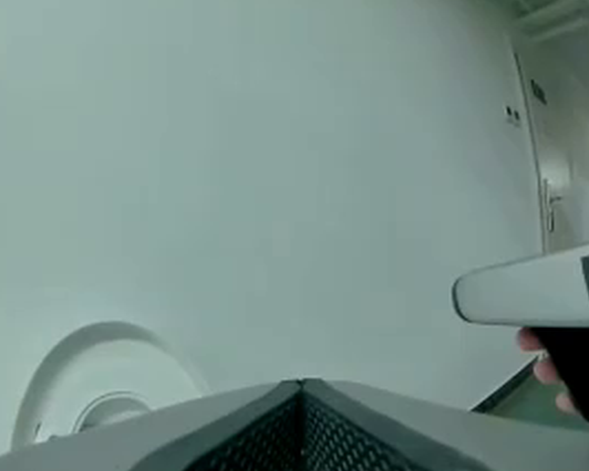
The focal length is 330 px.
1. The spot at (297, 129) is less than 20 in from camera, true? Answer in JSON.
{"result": false}
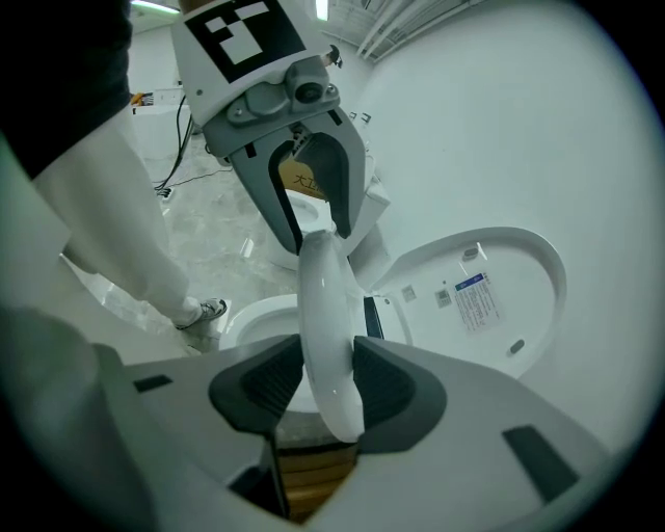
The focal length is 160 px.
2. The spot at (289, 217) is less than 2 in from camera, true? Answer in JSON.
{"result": false}
